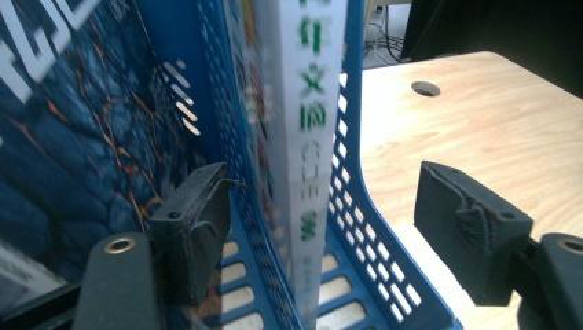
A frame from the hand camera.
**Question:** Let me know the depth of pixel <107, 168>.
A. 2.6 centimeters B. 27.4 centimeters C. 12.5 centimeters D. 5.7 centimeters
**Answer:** C

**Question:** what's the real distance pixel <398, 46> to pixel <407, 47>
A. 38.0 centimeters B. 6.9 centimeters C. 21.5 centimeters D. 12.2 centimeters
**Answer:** A

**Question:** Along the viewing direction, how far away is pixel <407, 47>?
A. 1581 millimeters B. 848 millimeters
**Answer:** A

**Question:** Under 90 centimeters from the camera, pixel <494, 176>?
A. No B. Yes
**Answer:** B

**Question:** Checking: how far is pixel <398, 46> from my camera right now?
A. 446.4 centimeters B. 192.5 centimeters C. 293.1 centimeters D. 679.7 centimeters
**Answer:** B

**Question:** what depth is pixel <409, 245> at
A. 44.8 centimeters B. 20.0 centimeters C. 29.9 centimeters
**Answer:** C

